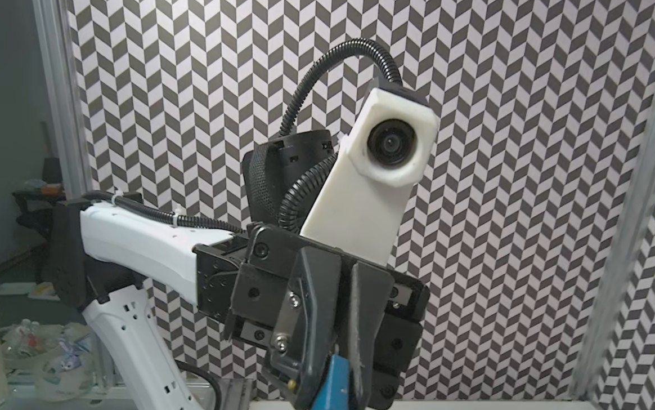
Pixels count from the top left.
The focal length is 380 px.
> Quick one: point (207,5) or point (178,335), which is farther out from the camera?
point (178,335)
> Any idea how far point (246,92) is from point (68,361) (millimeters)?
580 mm
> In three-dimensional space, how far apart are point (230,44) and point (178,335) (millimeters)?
511 mm
